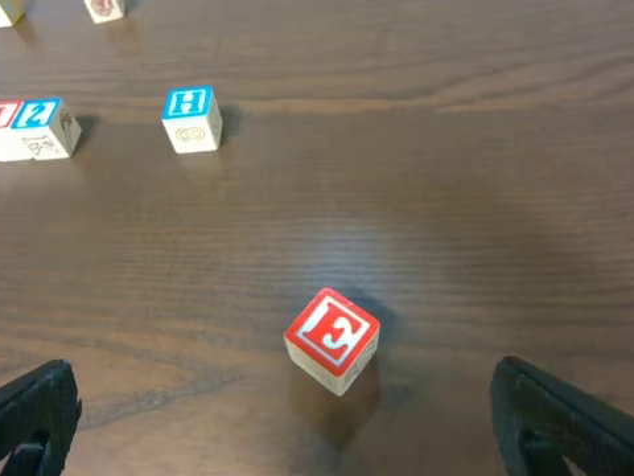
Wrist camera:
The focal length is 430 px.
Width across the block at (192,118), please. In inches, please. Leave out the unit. 1.4
